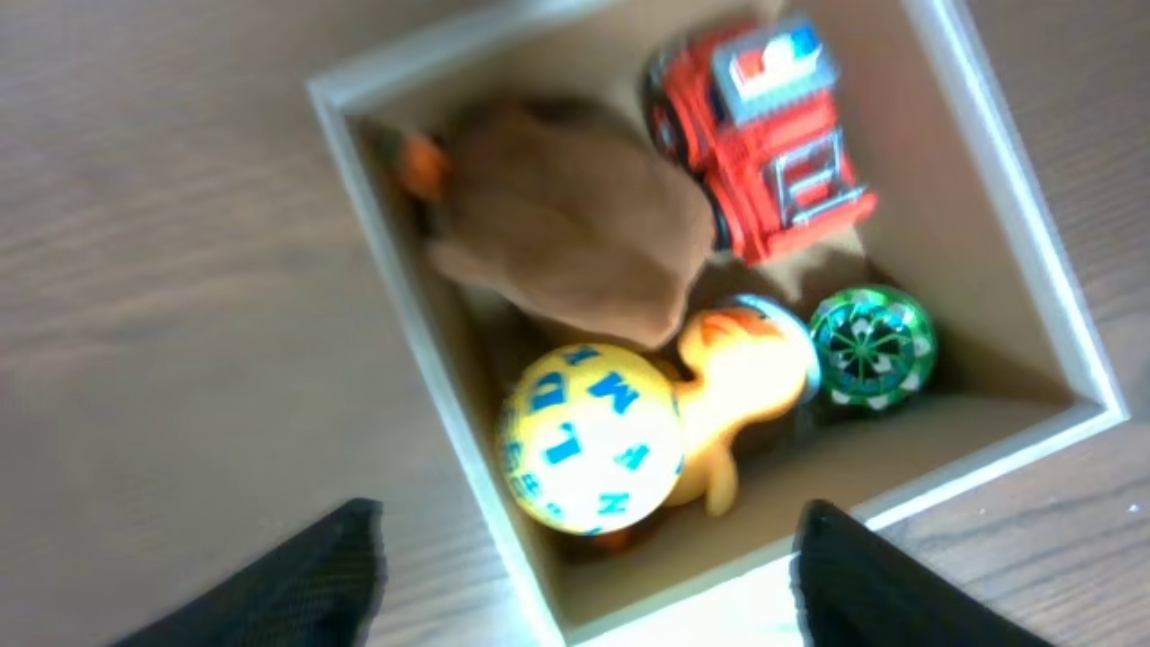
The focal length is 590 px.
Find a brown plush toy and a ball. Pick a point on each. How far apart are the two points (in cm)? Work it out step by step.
Brown plush toy: at (572, 223), depth ≈ 19.5 cm
Ball: at (588, 425), depth ≈ 18.2 cm
Gap across the image ≈ 6.5 cm
Depth gap = 19.5 − 18.2 = 1.3 cm
Distance = √(gap across the image² + depth gap²) = √(6.5² + 1.3²) = 6.6 cm
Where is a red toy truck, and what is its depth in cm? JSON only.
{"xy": [741, 115], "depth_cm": 20.9}
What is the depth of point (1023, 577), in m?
0.282
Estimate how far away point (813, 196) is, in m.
0.219
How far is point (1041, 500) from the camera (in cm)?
28.2
